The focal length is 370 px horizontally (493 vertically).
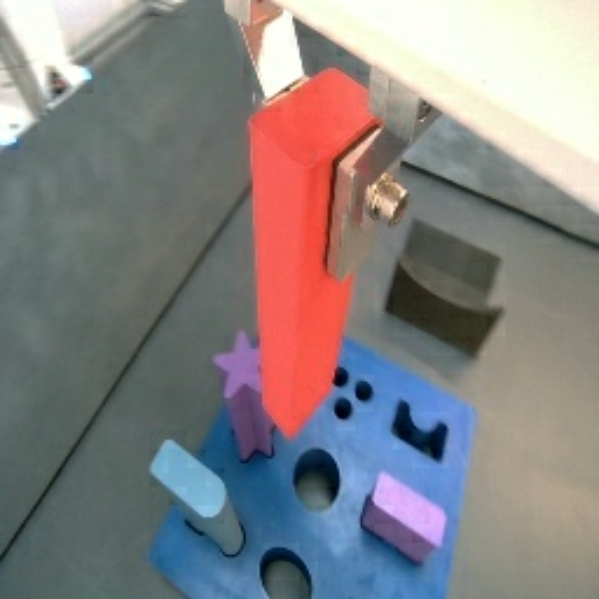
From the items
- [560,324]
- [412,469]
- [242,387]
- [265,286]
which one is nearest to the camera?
[265,286]

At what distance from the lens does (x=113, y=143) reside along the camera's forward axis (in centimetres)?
44.2

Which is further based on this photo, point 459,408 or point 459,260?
point 459,260

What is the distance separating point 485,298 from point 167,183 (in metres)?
0.435

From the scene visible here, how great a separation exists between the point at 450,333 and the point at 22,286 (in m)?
0.471

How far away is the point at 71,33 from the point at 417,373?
3.024 feet

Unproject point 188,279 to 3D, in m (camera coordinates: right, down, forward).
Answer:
(-0.142, -0.023, 0.501)

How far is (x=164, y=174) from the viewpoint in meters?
0.483

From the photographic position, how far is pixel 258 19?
12.0 cm

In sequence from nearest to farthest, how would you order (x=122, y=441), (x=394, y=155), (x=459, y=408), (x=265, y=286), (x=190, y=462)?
1. (x=394, y=155)
2. (x=265, y=286)
3. (x=190, y=462)
4. (x=459, y=408)
5. (x=122, y=441)

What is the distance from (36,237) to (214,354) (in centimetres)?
21.0

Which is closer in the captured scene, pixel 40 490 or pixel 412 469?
pixel 412 469

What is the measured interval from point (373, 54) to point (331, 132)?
0.131ft

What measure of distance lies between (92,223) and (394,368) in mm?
358

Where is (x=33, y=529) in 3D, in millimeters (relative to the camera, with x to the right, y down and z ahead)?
(-255, 169, 358)

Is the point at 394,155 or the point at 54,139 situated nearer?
the point at 394,155

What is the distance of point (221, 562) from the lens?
301mm

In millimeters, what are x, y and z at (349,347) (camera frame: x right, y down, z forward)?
(62, 37, 395)

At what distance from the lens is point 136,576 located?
13.36 inches

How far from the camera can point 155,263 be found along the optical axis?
18.38 inches

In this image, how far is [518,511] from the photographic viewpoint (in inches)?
14.38

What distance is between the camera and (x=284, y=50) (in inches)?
5.20

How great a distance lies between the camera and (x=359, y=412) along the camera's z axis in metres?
0.361
